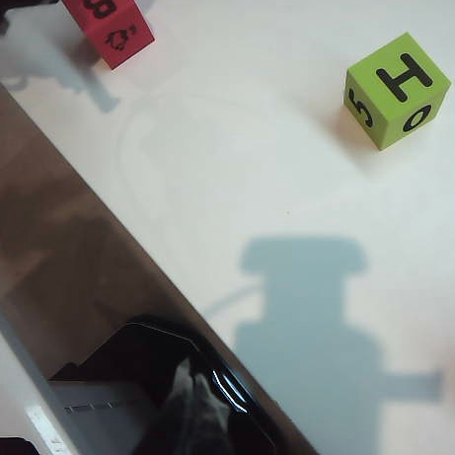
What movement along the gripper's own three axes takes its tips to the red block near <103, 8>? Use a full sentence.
The displacement from the fingertips to the red block near <103, 8> in the end-effector frame is 0.108 m left, 0.033 m up and 0.345 m forward.

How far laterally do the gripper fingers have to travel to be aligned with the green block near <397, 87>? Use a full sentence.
Centering the tool tip on the green block near <397, 87> calls for a sideways translation of 0.116 m right.

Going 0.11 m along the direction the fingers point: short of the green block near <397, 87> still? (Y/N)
Y

